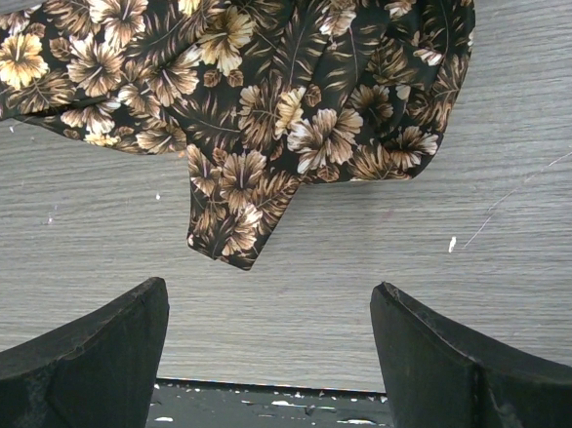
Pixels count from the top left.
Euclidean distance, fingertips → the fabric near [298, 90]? 3.1 inches
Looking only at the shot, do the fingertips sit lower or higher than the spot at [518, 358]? higher
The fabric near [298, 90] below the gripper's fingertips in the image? no
